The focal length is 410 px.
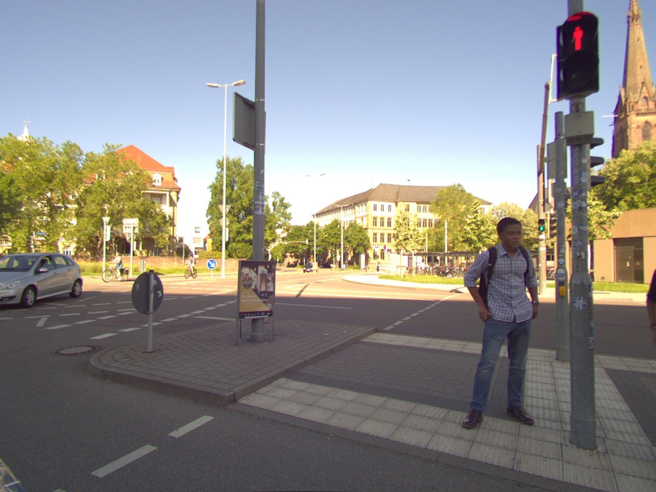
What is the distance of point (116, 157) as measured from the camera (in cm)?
5988

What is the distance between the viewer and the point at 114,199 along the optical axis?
61000 millimetres

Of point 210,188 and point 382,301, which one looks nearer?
point 382,301

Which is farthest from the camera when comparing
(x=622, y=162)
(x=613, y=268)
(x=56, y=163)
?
(x=622, y=162)

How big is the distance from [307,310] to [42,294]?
844cm

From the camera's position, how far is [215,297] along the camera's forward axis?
14.6 m

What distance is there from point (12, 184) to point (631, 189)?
86132 mm

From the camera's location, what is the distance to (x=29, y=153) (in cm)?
5273

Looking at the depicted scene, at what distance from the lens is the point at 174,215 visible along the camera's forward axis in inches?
3014

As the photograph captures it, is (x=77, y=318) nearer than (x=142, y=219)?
Yes

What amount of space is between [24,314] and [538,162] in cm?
1922

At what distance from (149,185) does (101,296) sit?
52474mm

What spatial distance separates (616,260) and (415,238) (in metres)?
13.0

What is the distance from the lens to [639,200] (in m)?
65.4

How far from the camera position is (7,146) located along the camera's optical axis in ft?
187

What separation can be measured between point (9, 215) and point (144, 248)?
113 feet

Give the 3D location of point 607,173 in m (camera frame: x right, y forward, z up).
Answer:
(47.89, 73.60, 12.15)

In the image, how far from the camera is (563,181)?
19.7 ft

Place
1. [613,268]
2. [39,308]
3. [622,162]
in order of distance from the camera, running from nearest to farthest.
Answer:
[39,308] < [613,268] < [622,162]

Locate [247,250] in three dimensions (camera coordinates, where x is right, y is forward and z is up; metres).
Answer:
(-15.14, 75.25, -0.82)

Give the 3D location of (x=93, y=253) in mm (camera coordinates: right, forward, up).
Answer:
(-41999, 70823, -1284)

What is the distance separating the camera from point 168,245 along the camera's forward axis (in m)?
64.6

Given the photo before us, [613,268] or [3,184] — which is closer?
[613,268]
